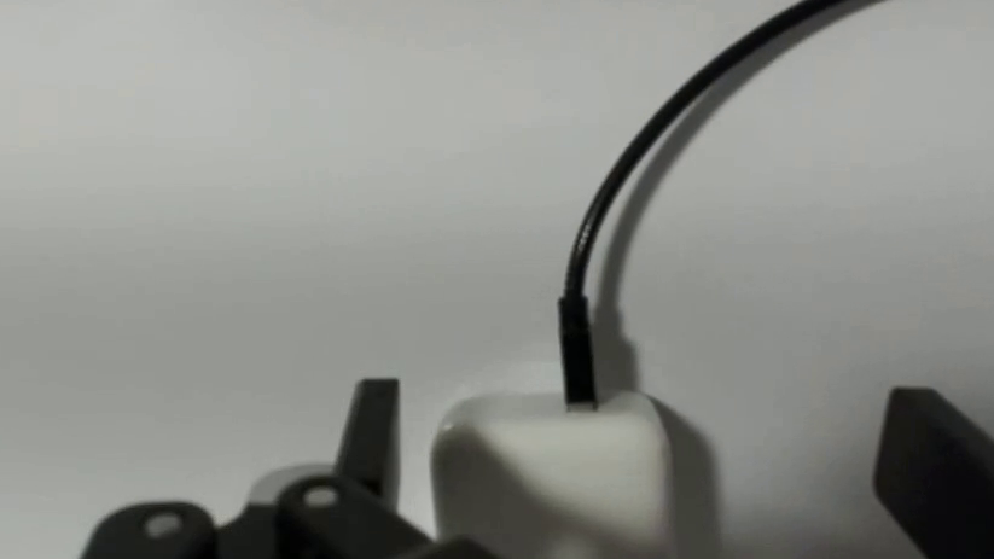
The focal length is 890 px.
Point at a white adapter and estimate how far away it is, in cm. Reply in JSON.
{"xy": [550, 472], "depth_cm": 16.7}
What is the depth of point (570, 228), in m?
0.183
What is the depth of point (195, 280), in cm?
19.3
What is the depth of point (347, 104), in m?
0.183
